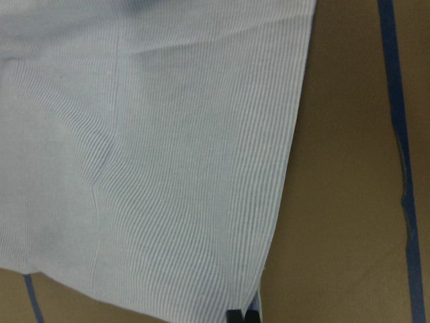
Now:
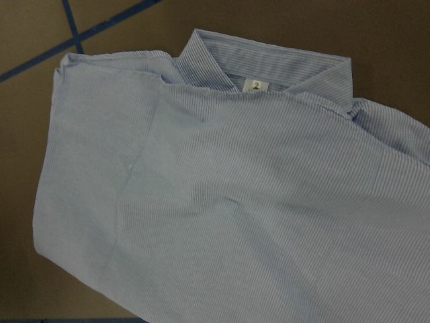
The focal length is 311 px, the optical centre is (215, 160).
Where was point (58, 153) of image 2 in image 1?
out of view
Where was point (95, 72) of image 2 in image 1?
out of view
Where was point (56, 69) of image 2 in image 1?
out of view
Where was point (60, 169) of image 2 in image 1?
out of view
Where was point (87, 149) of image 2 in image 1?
out of view
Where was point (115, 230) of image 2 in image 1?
out of view
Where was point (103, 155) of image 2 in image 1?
out of view
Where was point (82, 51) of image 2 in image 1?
out of view
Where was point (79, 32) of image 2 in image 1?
out of view
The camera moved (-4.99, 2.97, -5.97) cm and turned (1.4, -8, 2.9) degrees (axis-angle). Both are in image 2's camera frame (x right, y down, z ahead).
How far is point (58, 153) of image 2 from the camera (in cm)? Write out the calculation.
In image 1: out of view, so can't triangulate
Depth by eye ≈ 42.3 cm
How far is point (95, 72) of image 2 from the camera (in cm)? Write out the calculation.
In image 1: out of view, so can't triangulate
Depth by eye ≈ 38.4 cm
